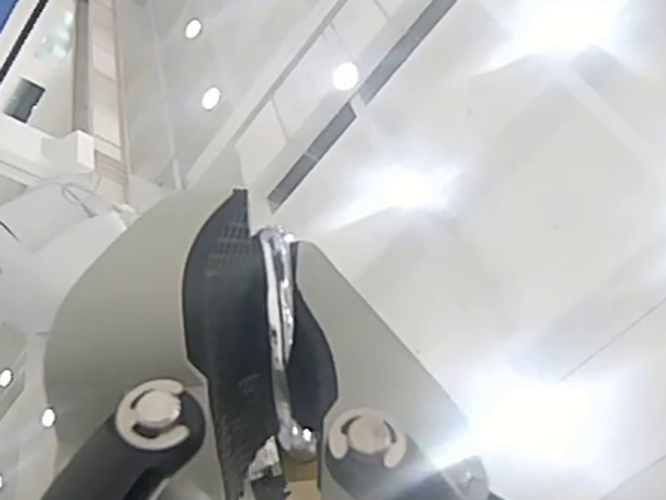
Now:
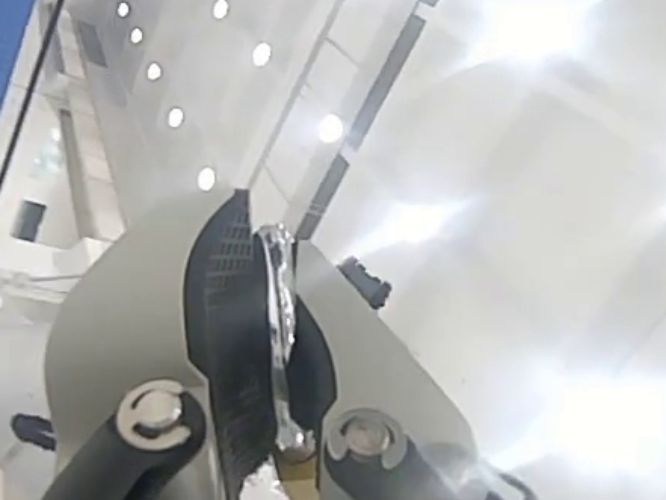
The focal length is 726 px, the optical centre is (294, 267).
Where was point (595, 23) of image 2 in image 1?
[632, 31]
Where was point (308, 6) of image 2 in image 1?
out of view
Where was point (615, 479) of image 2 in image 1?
[542, 476]
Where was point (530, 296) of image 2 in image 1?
[503, 286]
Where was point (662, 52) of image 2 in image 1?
out of view
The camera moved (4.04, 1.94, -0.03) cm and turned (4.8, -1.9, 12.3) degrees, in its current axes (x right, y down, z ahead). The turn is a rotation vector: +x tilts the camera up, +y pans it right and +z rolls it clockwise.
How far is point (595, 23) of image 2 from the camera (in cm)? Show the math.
In image 1: (632, 31)
Lens distortion: small
Without the rotation = (632, 31) rotated by (-4.8, 1.9, -12.3) degrees = (601, 26)
Parallax in x = 601 - 595 = 6 px, too small to triangulate
Depth ≈ 573.1 cm
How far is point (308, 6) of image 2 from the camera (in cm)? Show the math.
In image 1: out of view, so can't triangulate
Depth ≈ 834.1 cm
